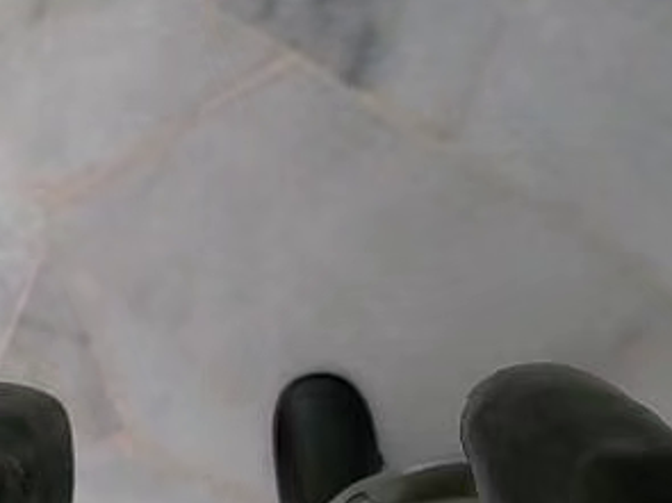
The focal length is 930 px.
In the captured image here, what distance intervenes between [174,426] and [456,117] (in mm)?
291

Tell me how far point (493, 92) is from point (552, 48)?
1.95 inches

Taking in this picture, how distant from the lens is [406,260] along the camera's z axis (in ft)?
2.156

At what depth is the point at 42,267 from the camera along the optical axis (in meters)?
0.644

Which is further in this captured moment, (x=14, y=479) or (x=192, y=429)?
(x=192, y=429)

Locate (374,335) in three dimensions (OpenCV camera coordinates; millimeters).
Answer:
(26, 59, 651)

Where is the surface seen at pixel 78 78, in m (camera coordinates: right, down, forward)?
(-0.184, -0.123, 0.658)

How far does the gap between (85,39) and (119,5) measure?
0.112ft

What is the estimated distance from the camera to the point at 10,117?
0.653 m

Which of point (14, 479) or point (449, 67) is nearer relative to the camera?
point (14, 479)

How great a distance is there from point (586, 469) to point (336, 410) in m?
0.553

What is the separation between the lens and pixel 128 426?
25.01 inches

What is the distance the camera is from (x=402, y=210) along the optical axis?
66.0 cm

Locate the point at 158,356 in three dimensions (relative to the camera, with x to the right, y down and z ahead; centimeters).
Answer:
(-12.6, 7.4, 64.2)

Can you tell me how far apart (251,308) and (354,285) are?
0.239 feet

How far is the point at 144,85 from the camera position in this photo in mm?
660

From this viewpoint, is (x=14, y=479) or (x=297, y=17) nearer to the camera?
(x=14, y=479)

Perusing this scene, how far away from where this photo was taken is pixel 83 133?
2.146 ft

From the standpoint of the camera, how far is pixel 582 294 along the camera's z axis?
664 mm

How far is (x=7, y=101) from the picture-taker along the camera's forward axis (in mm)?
654

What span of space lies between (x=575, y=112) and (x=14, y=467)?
2.100 ft
